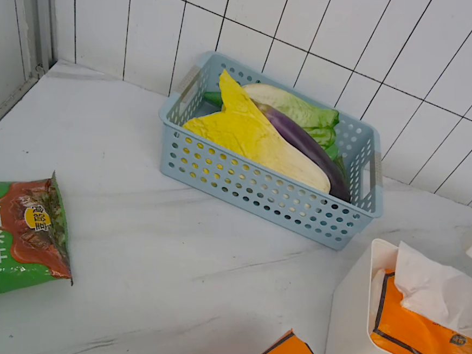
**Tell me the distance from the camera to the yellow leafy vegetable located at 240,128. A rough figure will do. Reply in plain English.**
17 inches from the camera.

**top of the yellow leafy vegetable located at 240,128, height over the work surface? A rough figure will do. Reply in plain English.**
It reaches 4 inches.

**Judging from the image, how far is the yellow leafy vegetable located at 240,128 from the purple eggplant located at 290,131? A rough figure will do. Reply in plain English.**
Looks like 3 inches.

